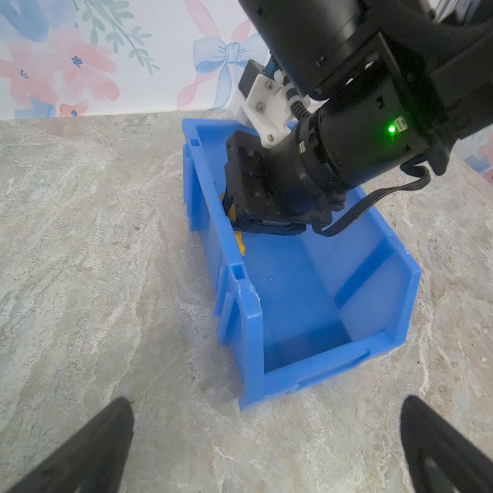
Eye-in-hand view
**Question:** Determine whether the blue rectangular plastic bin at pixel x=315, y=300 is within 4.4 inches of the end-effector fingertips.
**Answer:** no

